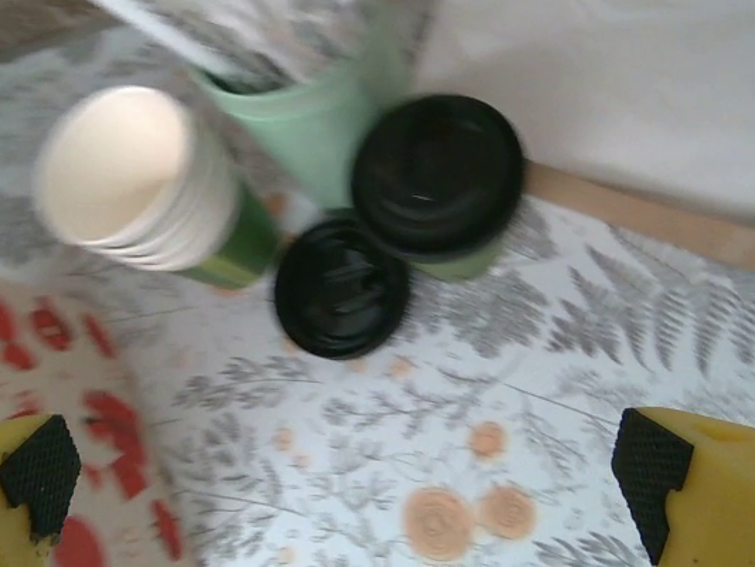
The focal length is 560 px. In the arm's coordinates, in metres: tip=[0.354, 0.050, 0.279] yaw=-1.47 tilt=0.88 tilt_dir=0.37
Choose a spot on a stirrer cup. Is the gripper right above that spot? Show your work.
Stirrer cup: at (309, 121)
Where the gripper would land: (480, 452)
Offset right in the image ≈ -0.056 m
Offset up in the image ≈ 0.154 m
Image right, in the arm's axes = (cos(yaw), sin(yaw)) = (cos(-1.47), sin(-1.47)) = (0.101, -0.995)
Image up, in the arm's axes = (-sin(yaw), cos(yaw)) = (0.995, 0.101)
Move = offset right * image right + offset up * image up = -0.056 * (0.101, -0.995) + 0.154 * (0.995, 0.101) = (0.148, 0.071) m
New position = tip + move = (0.354, 0.050) + (0.148, 0.071) = (0.502, 0.121) m
Distance to move = sqrt(0.148^2 + 0.071^2) = 0.164 m
Lined up (within 0.02 m)? 0.164 >= 0.02, so no
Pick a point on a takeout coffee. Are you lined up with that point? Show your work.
Takeout coffee: at (438, 177)
Where the gripper would land: (480, 452)
Offset right in the image ≈ 0.004 m
Offset up in the image ≈ 0.117 m
Image right, in the arm's axes = (cos(yaw), sin(yaw)) = (cos(-1.47), sin(-1.47)) = (0.101, -0.995)
Image up, in the arm's axes = (-sin(yaw), cos(yaw)) = (0.995, 0.101)
Move = offset right * image right + offset up * image up = 0.004 * (0.101, -0.995) + 0.117 * (0.995, 0.101) = (0.117, 0.008) m
New position = tip + move = (0.354, 0.050) + (0.117, 0.008) = (0.471, 0.058) m
Distance to move = sqrt(0.117^2 + 0.008^2) = 0.117 m
Lined up (within 0.02 m)? 0.117 >= 0.02, so no
